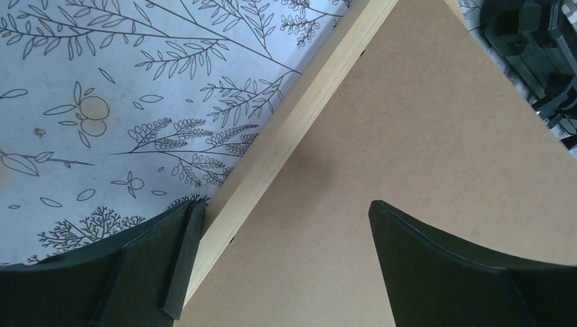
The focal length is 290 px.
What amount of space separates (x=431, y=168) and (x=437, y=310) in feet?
0.457

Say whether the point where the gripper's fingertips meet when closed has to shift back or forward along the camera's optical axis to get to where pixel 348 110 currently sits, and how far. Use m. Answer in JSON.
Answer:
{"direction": "forward", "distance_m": 0.020}

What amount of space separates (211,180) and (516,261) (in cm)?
12.7

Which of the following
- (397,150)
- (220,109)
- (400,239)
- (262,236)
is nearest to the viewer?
(400,239)

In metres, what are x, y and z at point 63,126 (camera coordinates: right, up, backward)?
(-0.089, 0.016, -0.114)

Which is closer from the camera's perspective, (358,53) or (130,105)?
(130,105)

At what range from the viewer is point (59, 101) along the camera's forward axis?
0.365ft

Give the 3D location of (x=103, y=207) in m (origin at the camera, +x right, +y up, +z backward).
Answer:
(-0.083, -0.018, -0.130)

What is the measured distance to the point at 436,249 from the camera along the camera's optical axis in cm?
8.2

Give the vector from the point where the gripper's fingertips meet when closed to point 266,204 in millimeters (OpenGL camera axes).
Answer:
(-11, -2, -13)

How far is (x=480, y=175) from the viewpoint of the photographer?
0.218 m

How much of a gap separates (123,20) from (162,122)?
4.3 centimetres

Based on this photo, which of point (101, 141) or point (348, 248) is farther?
point (348, 248)

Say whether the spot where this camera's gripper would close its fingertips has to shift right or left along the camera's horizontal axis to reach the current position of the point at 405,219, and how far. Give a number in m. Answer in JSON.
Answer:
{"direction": "right", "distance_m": 0.046}

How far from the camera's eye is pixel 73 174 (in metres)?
0.120

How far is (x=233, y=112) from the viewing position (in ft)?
0.487

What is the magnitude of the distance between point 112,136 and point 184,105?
3.3 centimetres

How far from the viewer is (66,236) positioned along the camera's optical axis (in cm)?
12.5

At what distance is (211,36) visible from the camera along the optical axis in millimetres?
133

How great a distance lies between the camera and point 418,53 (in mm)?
181

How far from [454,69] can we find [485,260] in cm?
16.2

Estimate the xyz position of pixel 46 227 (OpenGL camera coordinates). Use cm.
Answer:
(-10.2, -2.5, -12.1)

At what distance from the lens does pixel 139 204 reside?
5.40 inches

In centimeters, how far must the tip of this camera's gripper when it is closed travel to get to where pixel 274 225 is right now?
2.5

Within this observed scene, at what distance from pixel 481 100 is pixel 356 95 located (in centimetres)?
10.2

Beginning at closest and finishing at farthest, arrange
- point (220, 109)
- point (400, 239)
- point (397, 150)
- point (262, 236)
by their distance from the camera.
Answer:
point (400, 239), point (220, 109), point (262, 236), point (397, 150)

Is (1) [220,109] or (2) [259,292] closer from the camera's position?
(1) [220,109]
